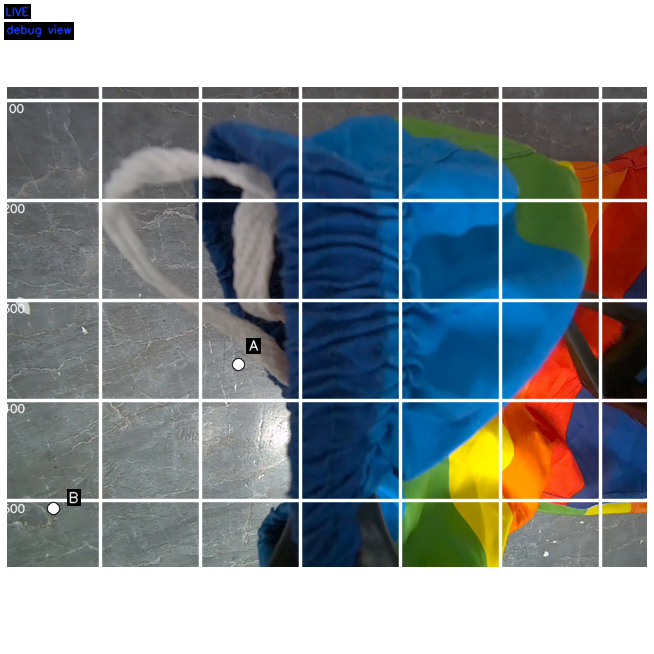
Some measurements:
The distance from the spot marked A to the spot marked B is 161 mm.
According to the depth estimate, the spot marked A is 204 mm from the camera.
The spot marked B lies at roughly 205 mm from the camera.
